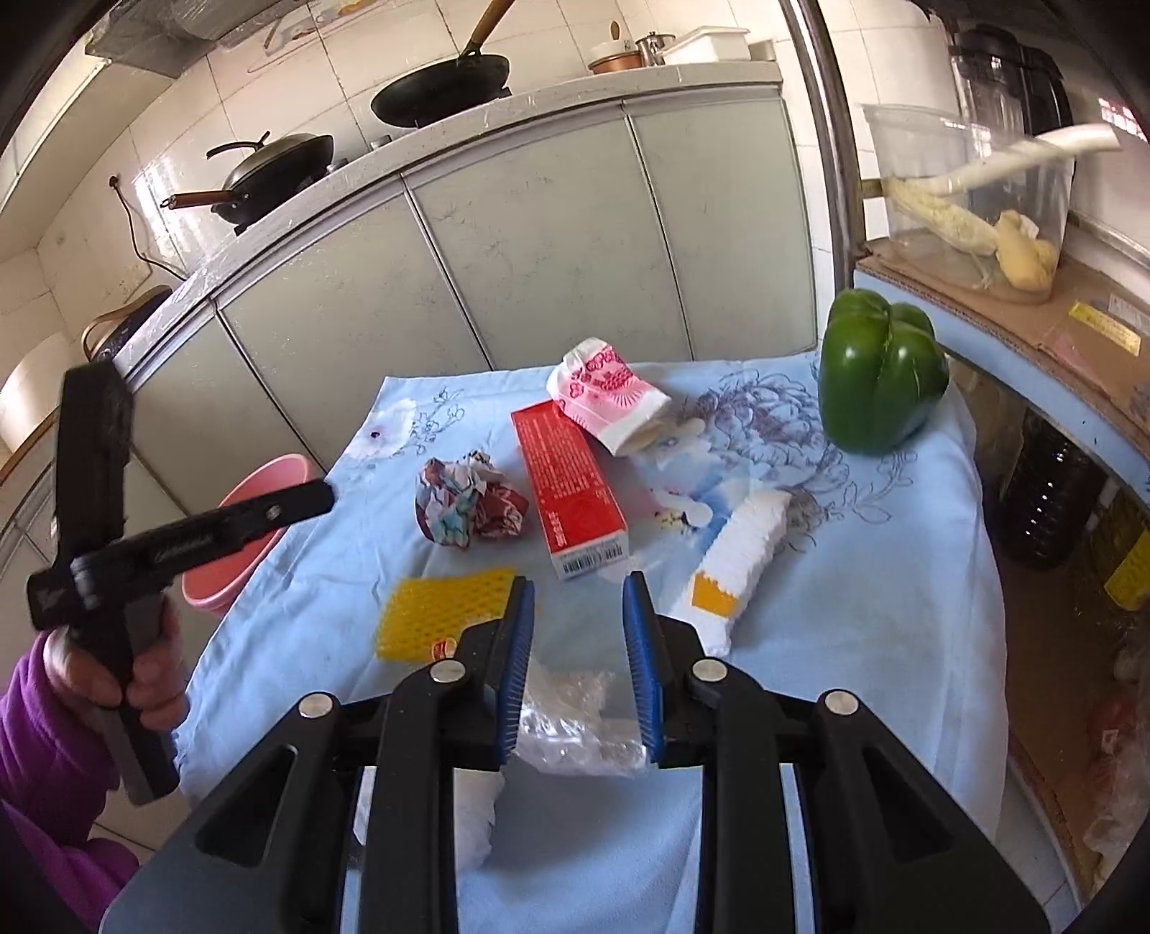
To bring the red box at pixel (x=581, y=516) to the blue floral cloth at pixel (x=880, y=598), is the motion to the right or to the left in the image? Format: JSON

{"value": "right"}

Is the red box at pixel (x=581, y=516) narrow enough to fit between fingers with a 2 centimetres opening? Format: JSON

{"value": false}

